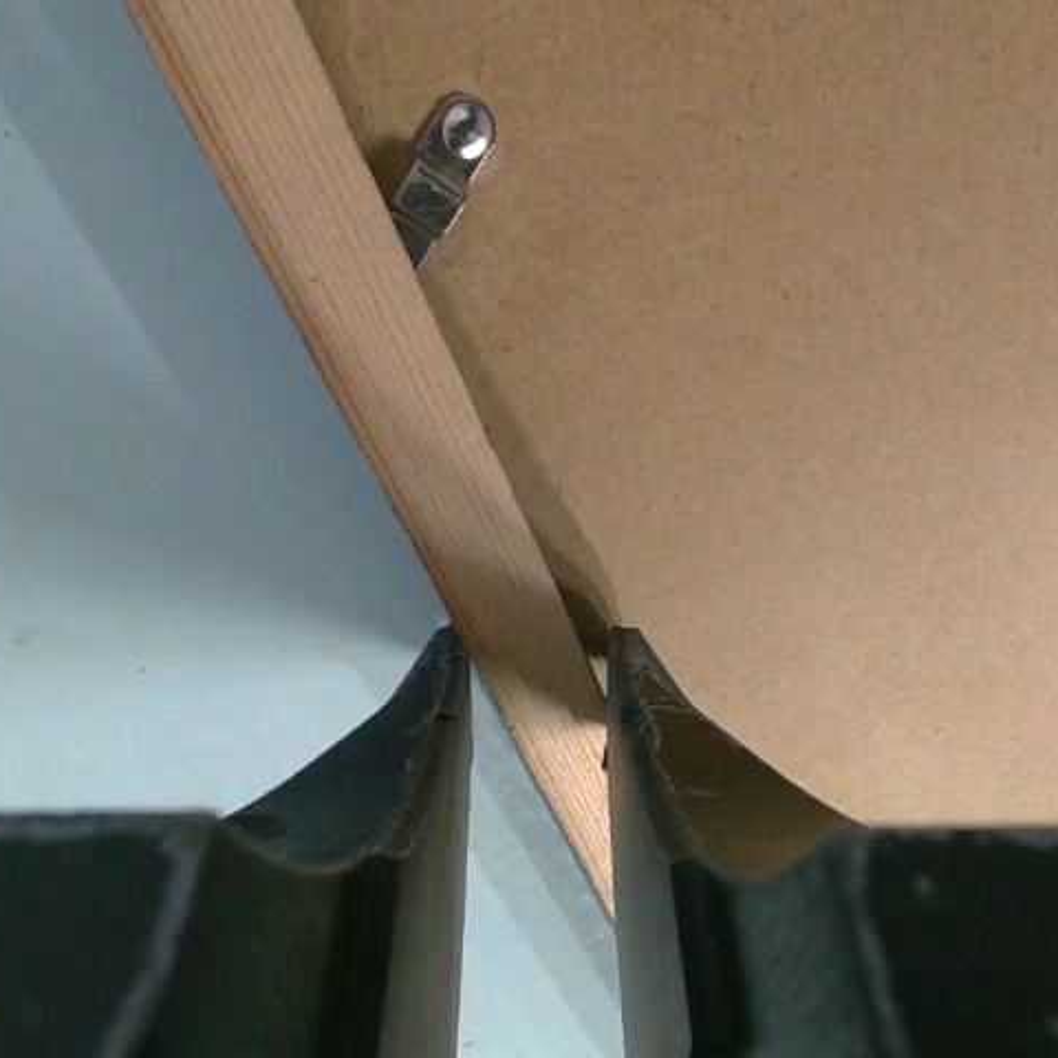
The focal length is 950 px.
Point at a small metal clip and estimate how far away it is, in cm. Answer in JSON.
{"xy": [457, 144], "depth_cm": 11.5}
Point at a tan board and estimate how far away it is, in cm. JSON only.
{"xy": [962, 298], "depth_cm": 14.8}
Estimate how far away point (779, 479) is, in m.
0.15
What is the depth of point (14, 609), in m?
0.13
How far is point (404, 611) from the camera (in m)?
0.15
